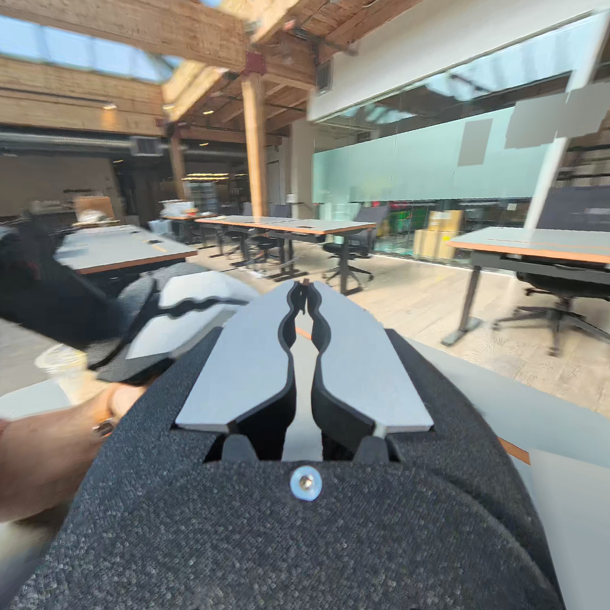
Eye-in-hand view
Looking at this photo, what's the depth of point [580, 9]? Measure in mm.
Point [580, 9] sits about 2274 mm away.
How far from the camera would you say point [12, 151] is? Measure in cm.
The camera is 475.7 cm from point [12, 151].
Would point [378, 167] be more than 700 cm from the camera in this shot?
no
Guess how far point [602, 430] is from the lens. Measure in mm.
I'd say 372 mm.
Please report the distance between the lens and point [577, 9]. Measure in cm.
It's 228.8 cm away.
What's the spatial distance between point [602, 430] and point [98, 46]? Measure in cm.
Around 715.6 cm.
